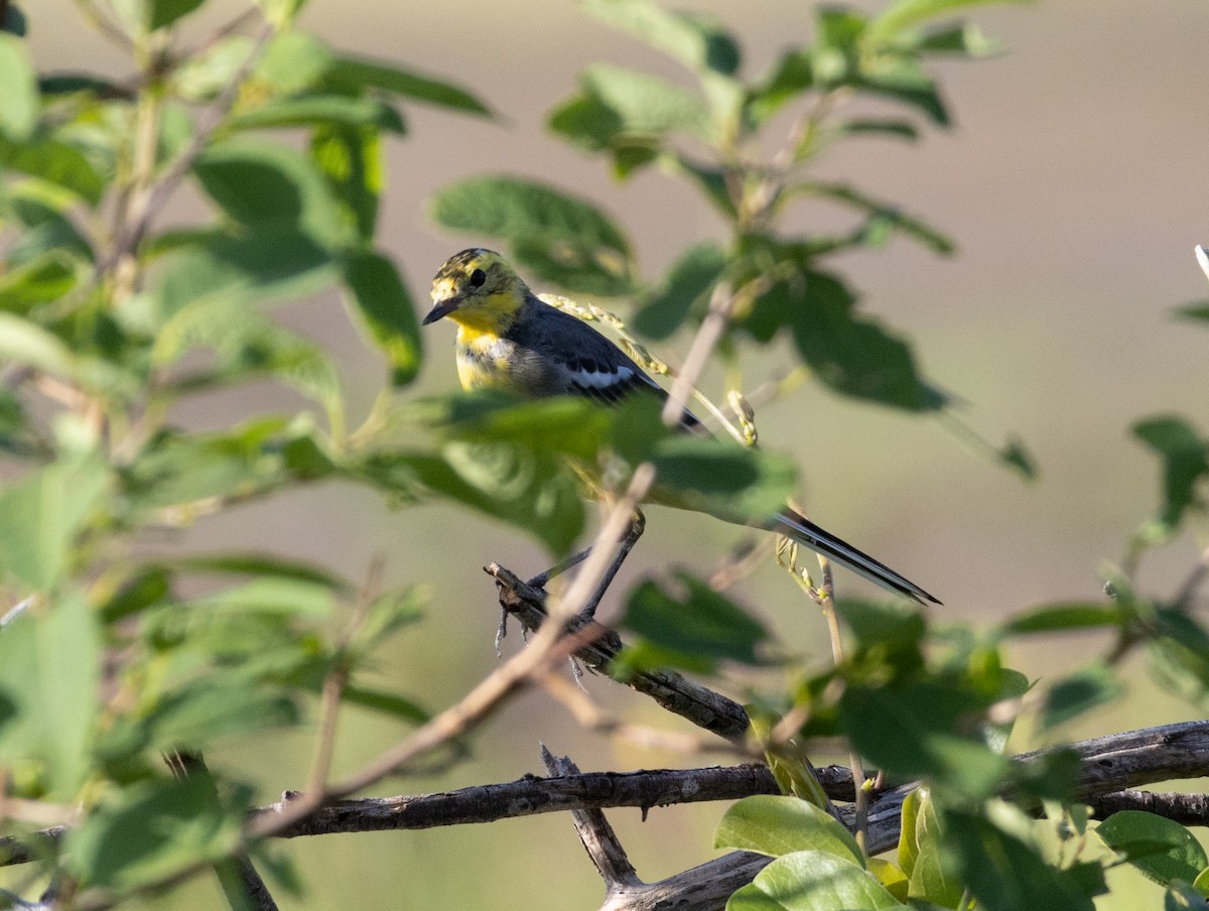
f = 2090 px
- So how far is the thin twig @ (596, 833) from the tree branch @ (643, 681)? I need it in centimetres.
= 4.1
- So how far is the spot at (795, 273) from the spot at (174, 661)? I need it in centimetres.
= 11.5
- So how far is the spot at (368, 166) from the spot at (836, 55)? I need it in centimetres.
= 7.9
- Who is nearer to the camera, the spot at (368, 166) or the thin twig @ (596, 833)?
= spot at (368, 166)
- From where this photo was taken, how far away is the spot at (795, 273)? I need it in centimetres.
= 33.4
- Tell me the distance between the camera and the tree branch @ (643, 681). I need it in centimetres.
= 54.5
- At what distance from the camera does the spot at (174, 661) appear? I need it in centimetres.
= 32.4
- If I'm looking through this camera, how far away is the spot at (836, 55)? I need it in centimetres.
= 33.1
